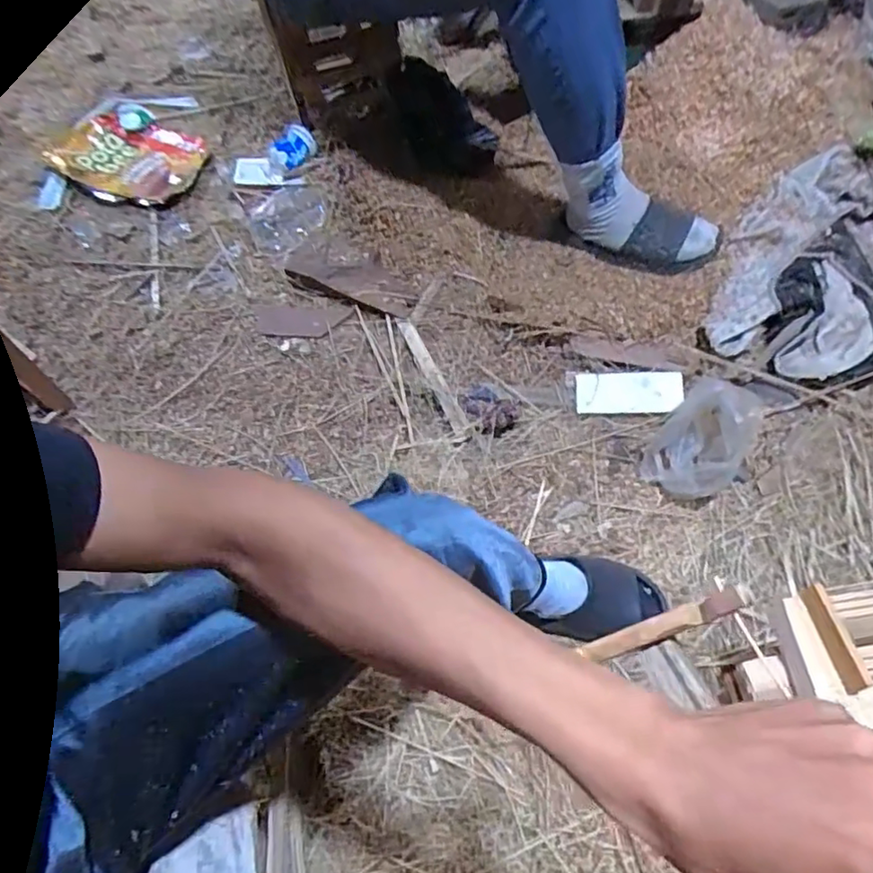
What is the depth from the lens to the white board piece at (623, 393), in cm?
96.2
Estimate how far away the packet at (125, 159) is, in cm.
116.0
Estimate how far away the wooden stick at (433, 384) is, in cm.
98.7
